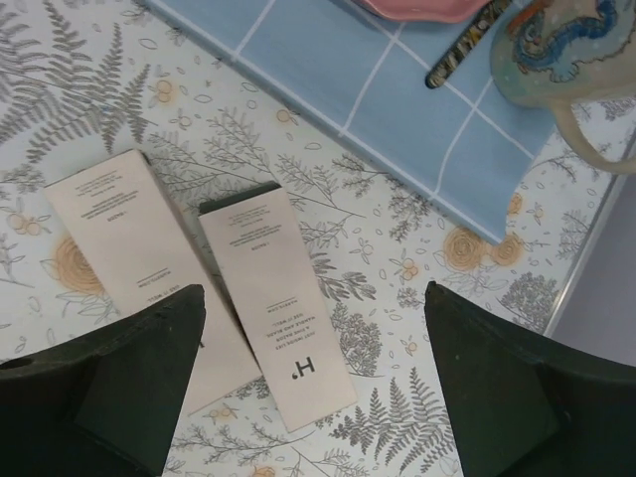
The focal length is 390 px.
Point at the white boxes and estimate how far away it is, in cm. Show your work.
Position in the image: (129, 248)
Opposite edges: (115, 306), (200, 253)
Apparent size = sqrt((200 - 115)^2 + (306 - 253)^2) = 100 px
Real size ≈ 5.8 cm
Depth = focal length * real size / apparent size = 390 * 5.8 / 100 = 22.6 cm
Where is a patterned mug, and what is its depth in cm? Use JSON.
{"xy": [566, 60], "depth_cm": 23.6}
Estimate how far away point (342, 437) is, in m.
0.325
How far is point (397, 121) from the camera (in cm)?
28.5
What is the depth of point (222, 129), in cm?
26.3
